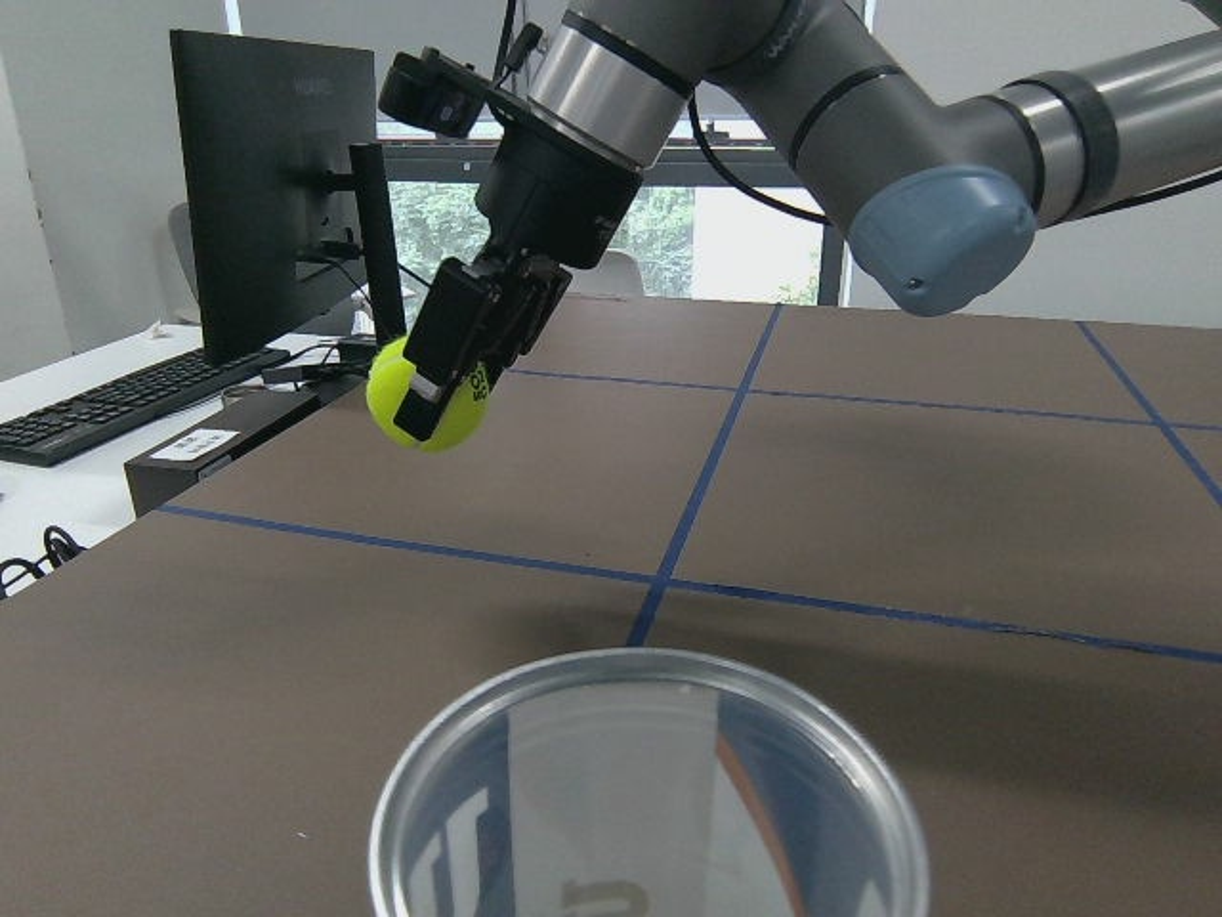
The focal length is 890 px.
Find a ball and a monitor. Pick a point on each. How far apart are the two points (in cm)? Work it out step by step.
Ball: pixel (392, 371), depth ≈ 47.4 cm
Monitor: pixel (277, 128), depth ≈ 96.7 cm
Gap in the image plane ≈ 40.1 cm
Depth gap = 96.7 − 47.4 = 49.3 cm
Total distance = √(gap in the image plane² + depth gap²) = √(40.1² + 49.3²) = 63.5 cm
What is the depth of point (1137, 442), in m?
0.807
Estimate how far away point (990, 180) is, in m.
0.397
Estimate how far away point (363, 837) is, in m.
0.391
